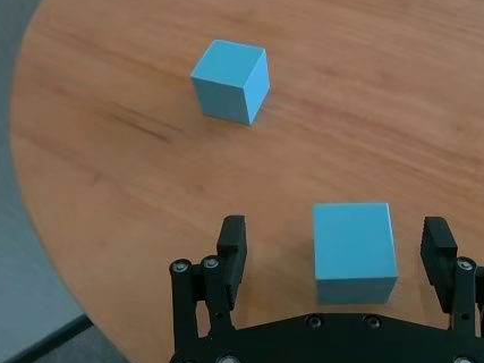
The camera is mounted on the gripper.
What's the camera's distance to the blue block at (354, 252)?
16.1 cm
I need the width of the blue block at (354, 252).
2.9 cm
